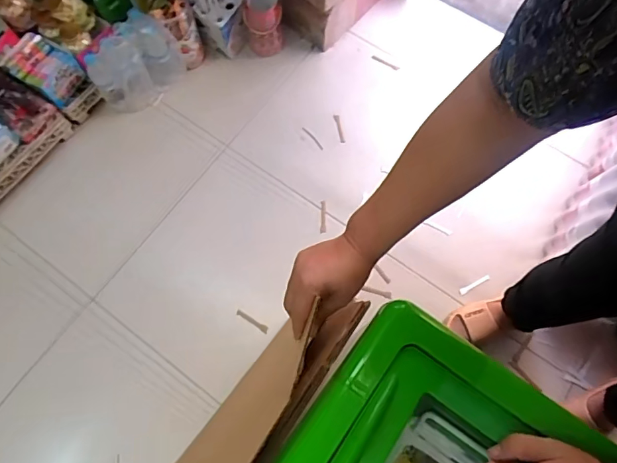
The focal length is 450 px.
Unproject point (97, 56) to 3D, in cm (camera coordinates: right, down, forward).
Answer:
(-58.9, -49.0, 123.5)

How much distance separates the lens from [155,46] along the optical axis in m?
1.316

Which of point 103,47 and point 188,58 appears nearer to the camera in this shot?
point 103,47

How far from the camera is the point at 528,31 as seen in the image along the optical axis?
32.6 cm

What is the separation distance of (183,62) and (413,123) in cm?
76.8

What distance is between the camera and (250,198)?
1.319 metres

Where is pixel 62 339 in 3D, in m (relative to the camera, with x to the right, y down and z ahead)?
(-0.679, 0.294, 1.250)

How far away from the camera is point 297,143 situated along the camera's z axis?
4.705 feet

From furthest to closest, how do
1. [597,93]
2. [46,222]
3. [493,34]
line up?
[493,34]
[46,222]
[597,93]

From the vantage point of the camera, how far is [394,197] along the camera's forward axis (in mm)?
481

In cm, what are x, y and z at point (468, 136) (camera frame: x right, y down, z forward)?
(16.0, -9.5, 44.4)

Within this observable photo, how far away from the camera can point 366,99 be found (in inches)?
58.51

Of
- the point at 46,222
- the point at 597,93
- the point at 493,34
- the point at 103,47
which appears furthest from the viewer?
the point at 493,34

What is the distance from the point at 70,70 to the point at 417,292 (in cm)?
119.4

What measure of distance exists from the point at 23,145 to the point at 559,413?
142.9cm

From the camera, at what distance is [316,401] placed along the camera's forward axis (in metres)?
0.477

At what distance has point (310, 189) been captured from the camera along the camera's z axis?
137.4cm

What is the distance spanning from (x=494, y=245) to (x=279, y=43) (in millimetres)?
931

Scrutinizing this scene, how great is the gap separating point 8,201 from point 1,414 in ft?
1.927

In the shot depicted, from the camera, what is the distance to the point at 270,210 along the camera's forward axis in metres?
1.316

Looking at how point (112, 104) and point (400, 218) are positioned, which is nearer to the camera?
point (400, 218)

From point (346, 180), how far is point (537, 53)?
3.524 ft

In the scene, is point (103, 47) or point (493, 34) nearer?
point (103, 47)
